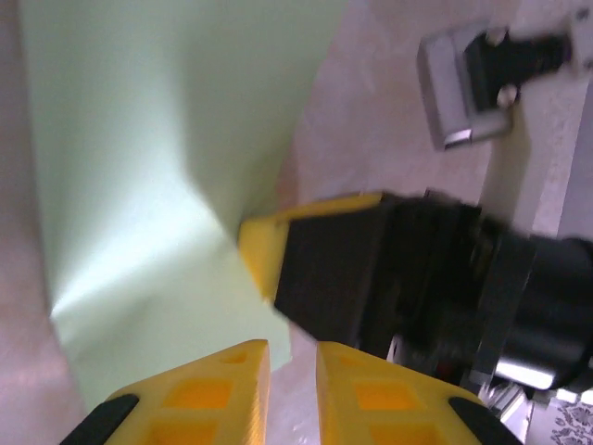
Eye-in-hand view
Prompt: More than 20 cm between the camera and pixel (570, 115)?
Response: yes

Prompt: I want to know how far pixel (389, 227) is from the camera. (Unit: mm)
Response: 121 mm

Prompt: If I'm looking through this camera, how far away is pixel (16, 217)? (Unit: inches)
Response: 4.3 in

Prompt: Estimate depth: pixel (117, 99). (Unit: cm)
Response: 12.0 cm

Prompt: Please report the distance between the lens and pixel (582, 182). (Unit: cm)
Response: 54.4 cm

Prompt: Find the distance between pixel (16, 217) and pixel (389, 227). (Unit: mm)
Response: 116 mm

